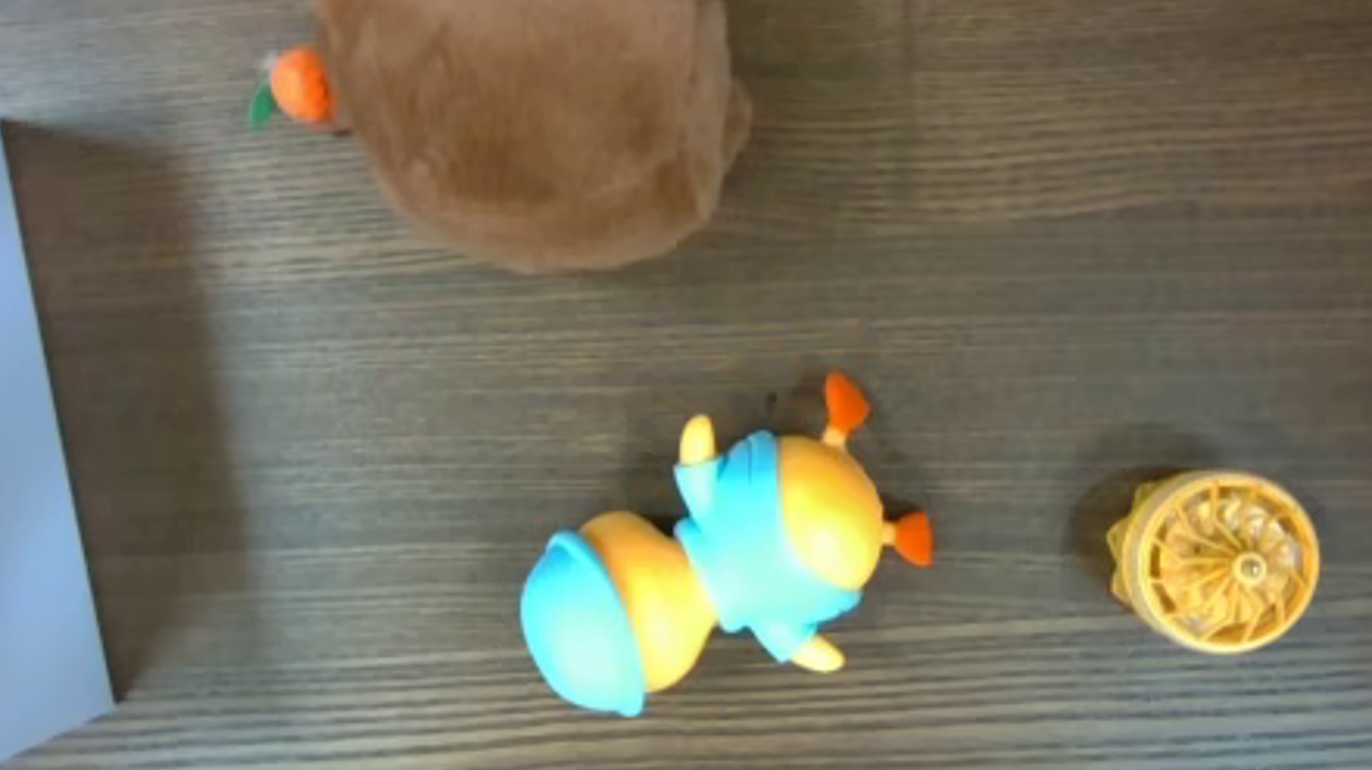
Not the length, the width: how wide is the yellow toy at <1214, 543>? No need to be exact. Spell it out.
fifty-three millimetres
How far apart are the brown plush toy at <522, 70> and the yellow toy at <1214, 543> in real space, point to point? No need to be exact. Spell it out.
two hundred eighteen millimetres
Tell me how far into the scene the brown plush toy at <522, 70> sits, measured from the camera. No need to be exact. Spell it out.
two hundred seventeen millimetres
